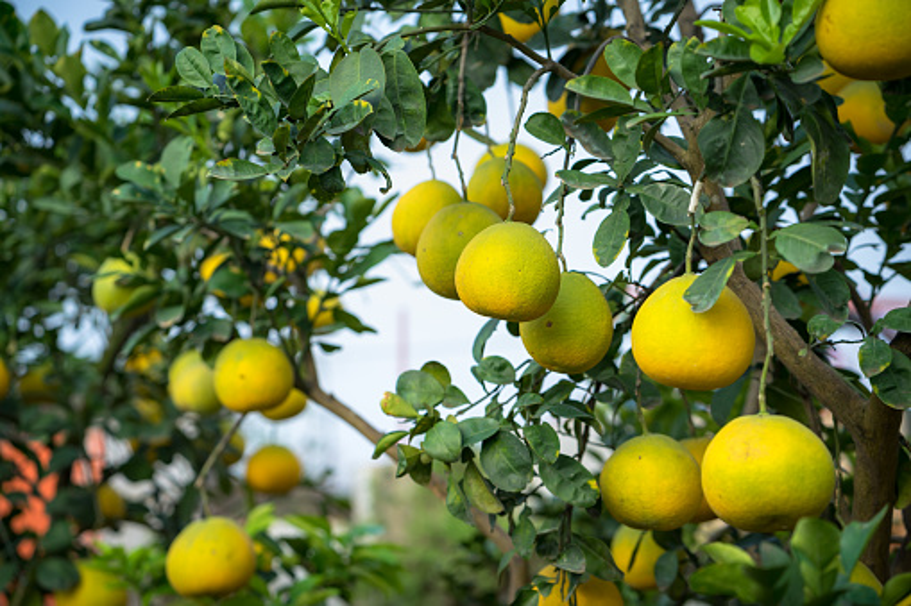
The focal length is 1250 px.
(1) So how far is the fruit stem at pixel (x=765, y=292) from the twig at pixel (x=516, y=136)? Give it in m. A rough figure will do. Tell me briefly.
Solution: The distance is about 0.3 meters.
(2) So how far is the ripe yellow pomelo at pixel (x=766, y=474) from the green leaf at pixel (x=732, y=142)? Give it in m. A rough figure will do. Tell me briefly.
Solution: The distance is about 0.4 meters.
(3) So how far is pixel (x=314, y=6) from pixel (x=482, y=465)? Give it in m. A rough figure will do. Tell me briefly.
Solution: The distance is about 0.6 meters.
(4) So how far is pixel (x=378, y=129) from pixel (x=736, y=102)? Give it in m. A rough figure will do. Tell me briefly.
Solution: The distance is about 0.4 meters.
